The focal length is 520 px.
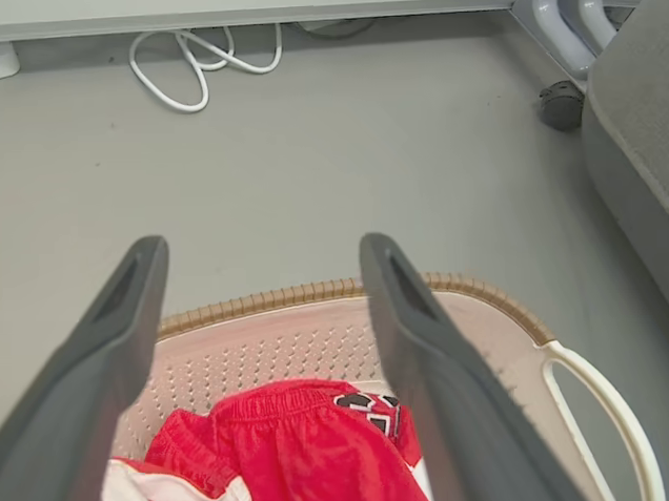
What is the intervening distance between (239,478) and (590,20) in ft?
2.306

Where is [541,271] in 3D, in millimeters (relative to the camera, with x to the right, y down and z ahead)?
(210, 21, 550)

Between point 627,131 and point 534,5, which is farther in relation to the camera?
point 534,5

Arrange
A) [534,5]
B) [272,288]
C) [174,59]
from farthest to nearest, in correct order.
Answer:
[534,5] → [174,59] → [272,288]

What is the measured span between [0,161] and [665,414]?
68.1cm

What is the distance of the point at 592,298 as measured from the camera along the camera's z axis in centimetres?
54.2

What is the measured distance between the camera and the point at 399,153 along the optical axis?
0.602 meters

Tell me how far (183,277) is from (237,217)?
0.086 meters

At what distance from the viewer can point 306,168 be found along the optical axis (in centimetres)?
56.4

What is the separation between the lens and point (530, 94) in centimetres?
70.3

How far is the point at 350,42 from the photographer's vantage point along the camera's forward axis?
2.282ft

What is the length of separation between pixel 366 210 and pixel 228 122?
191 millimetres

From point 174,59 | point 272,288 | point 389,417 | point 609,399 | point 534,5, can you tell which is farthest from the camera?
point 534,5

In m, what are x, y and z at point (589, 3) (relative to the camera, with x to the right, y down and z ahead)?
(0.344, -0.334, 0.700)

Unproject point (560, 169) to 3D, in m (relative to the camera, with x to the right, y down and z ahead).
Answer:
(0.268, -0.098, 0.636)

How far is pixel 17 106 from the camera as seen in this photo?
0.534m

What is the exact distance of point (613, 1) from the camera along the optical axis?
742mm

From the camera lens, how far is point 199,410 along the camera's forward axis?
378 millimetres

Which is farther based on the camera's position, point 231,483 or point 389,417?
point 389,417

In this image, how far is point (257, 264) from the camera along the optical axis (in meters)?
0.491

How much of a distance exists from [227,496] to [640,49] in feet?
1.619

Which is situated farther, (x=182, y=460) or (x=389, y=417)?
(x=389, y=417)

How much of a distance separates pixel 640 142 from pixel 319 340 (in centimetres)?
34.3
